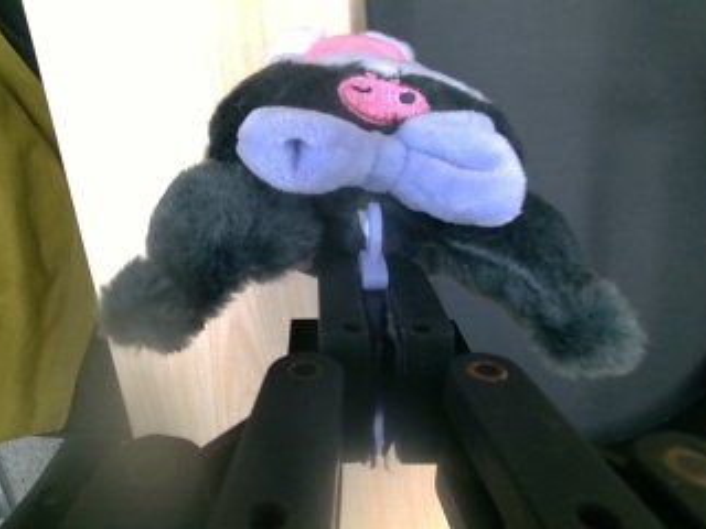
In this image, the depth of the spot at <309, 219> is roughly 4 inches.
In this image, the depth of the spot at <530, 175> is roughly 8 inches.
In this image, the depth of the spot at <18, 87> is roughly 11 inches.
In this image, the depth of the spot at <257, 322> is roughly 10 inches.
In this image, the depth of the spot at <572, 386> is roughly 9 inches.
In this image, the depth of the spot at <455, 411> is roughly 3 inches.
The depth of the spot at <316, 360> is 3 inches.
